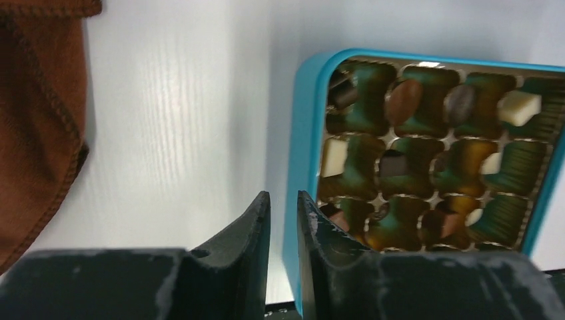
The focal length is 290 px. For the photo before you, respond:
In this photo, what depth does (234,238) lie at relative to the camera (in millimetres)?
86

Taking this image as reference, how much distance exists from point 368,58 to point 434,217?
133 mm

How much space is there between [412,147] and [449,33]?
0.302 feet

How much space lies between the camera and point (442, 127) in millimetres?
191

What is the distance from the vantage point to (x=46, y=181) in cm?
16.7

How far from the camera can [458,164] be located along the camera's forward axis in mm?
220

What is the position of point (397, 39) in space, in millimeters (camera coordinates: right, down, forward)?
(80, -87, 206)

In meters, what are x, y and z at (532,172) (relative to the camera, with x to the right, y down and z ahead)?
(0.183, 0.008, 0.212)

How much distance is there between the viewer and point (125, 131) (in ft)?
0.62

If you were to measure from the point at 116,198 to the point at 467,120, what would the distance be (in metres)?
0.25

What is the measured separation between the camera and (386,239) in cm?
21.7

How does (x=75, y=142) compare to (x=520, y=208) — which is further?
(x=520, y=208)

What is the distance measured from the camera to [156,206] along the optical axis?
20.7 centimetres

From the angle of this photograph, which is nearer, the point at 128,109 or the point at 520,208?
the point at 128,109

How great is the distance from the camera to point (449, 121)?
19.6 centimetres

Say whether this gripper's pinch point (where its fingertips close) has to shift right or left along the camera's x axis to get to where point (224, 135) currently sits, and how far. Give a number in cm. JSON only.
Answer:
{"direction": "left", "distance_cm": 4.1}

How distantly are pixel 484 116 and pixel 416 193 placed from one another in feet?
0.23

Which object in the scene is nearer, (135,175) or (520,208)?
(135,175)

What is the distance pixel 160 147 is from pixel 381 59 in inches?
5.91

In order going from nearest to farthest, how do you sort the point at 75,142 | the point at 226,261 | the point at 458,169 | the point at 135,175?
1. the point at 226,261
2. the point at 75,142
3. the point at 135,175
4. the point at 458,169

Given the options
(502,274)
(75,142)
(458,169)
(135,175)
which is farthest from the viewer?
(458,169)

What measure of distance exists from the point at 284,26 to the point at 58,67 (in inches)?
5.30

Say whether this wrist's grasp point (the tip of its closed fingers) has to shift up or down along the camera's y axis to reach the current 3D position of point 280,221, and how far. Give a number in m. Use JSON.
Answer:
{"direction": "down", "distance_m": 0.030}

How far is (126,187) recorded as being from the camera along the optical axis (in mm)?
199

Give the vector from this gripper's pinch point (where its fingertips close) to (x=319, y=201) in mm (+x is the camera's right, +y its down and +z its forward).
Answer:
(23, 8, 40)

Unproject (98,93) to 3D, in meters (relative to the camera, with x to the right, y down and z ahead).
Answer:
(-0.117, -0.042, 0.178)

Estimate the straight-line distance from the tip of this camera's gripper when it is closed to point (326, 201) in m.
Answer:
0.05
